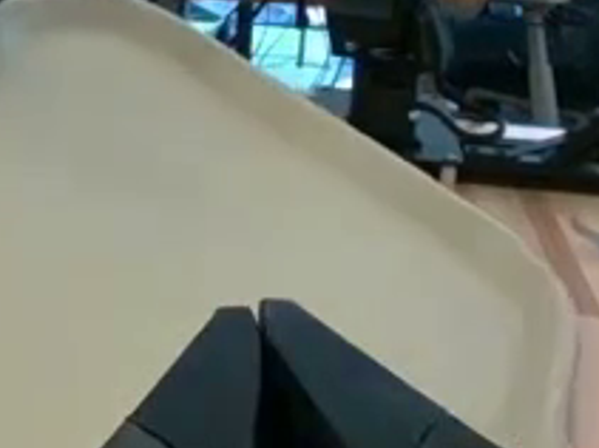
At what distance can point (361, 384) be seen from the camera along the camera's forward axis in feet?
0.277

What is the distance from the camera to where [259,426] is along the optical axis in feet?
0.269

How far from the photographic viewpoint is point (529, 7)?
6.997 ft

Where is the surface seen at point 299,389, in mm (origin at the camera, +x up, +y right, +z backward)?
(-15, 0, -85)

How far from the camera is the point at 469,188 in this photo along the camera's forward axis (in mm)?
748

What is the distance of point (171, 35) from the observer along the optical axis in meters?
0.461

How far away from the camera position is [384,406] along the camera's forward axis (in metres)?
0.080

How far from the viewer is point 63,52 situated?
1.418ft

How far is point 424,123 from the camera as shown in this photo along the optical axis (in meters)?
0.806

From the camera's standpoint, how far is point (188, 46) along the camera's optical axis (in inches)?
18.22
